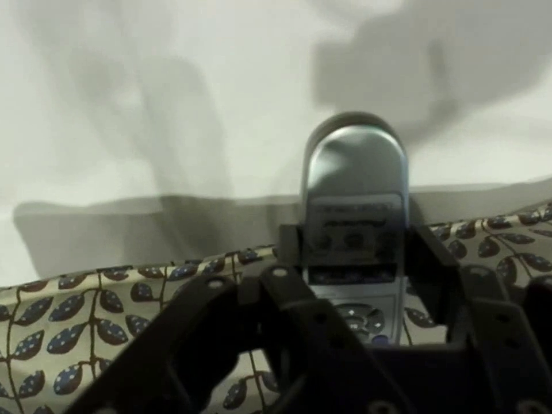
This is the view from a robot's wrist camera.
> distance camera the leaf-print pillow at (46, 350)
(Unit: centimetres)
Approx. 23.2 centimetres
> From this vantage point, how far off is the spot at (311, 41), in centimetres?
Approx. 28.2 centimetres
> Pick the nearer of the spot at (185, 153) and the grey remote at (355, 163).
The grey remote at (355, 163)
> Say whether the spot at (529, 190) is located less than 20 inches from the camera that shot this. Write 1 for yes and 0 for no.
1
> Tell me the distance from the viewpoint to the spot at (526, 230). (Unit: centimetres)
Approx. 27.5 centimetres
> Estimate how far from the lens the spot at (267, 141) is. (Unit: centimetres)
Approx. 31.1 centimetres
